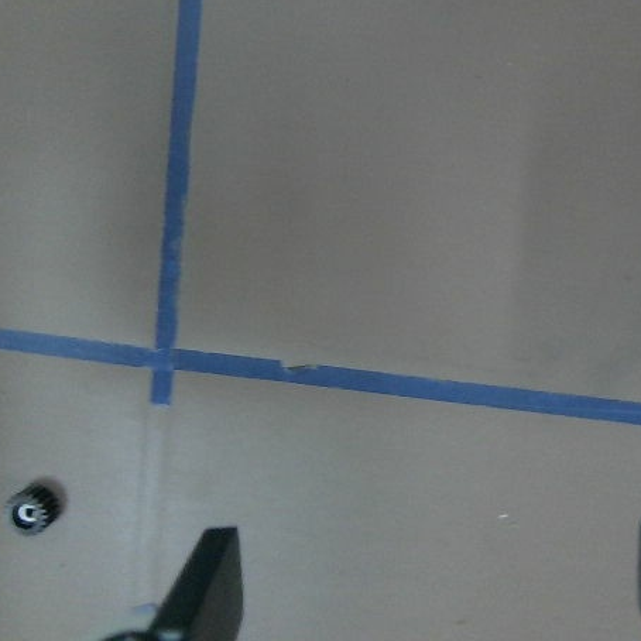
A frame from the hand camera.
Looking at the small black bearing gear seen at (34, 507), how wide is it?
Around 0.026m
